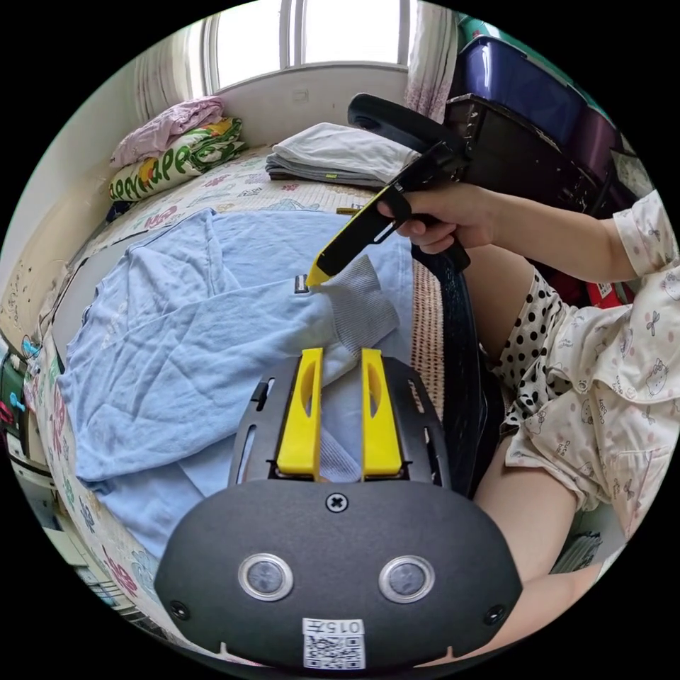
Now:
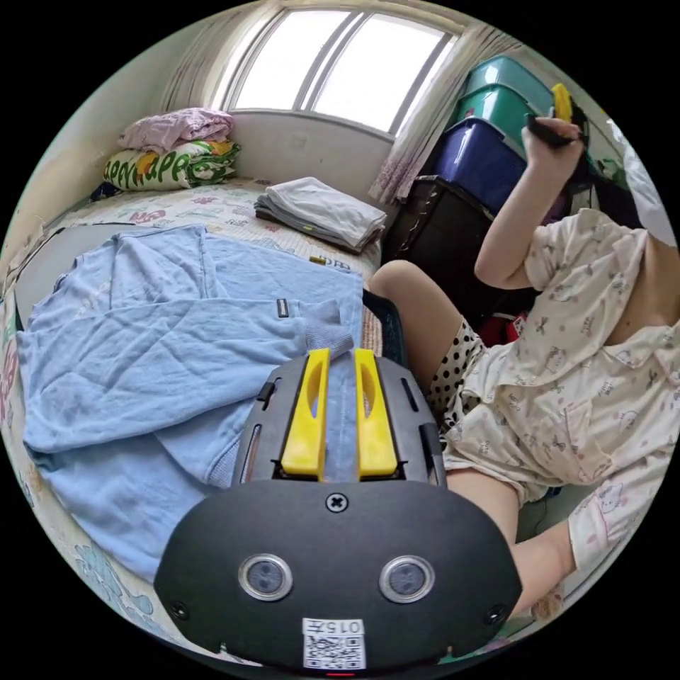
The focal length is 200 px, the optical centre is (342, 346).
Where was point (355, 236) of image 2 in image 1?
[391, 174]
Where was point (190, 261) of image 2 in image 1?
[196, 254]
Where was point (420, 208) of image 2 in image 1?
[462, 132]
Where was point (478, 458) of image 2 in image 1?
[553, 457]
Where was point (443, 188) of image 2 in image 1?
[483, 106]
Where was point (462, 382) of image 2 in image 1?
[545, 352]
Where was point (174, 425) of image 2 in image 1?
[189, 456]
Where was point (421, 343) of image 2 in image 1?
[494, 302]
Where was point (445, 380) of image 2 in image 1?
[518, 347]
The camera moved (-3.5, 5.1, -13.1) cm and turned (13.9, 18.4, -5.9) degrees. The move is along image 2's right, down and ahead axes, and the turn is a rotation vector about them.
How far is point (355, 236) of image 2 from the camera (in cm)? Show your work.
In image 1: (391, 174)
Lens distortion: too large to triangulate
Depth ≈ 88.7 cm
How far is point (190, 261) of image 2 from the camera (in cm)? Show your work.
In image 1: (196, 254)
Lens distortion: too large to triangulate
Depth ≈ 44.8 cm
